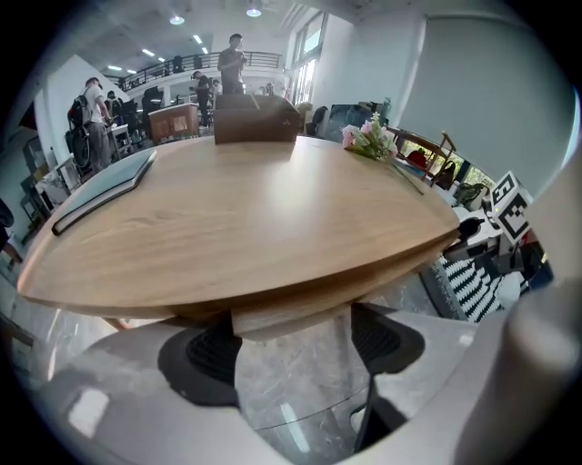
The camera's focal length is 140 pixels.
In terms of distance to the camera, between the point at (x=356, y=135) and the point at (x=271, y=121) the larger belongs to the point at (x=356, y=135).
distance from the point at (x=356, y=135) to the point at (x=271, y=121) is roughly 23 cm
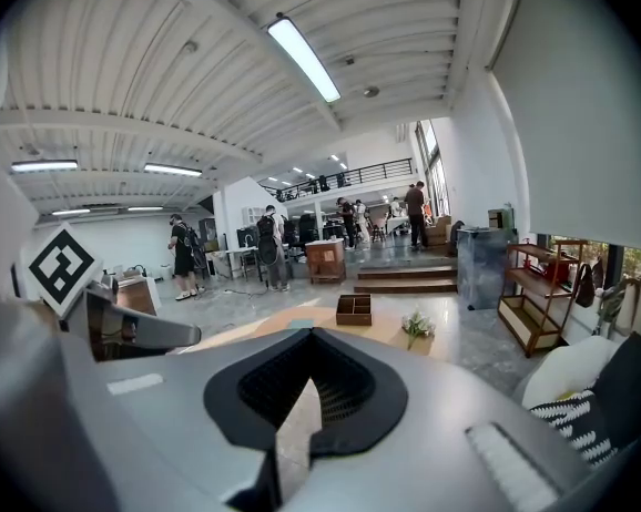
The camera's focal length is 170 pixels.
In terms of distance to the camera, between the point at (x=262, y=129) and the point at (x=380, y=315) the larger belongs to the point at (x=262, y=129).
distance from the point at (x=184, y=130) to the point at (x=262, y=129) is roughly 124 cm
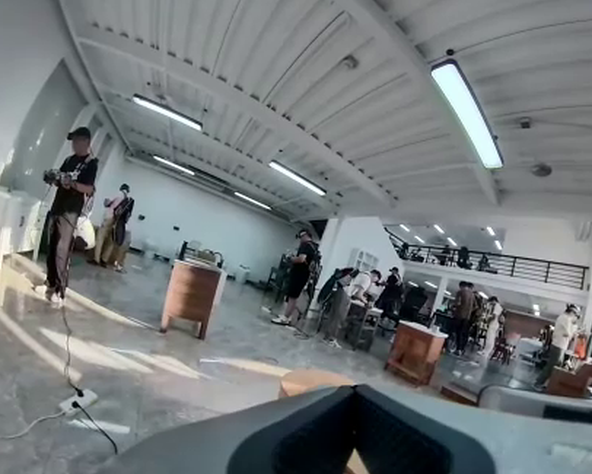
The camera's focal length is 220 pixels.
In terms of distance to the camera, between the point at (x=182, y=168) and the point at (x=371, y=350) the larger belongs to the point at (x=182, y=168).
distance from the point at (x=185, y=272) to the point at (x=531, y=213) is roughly 386 cm
